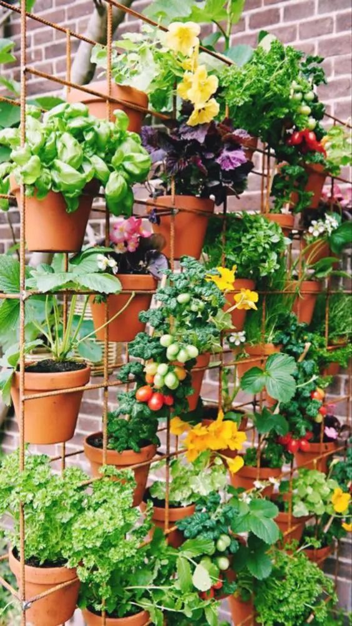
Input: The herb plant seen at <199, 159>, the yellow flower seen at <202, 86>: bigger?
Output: the herb plant
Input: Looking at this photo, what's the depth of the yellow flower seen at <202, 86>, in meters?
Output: 1.65 m
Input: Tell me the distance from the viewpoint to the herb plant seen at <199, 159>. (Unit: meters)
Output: 1.69 m
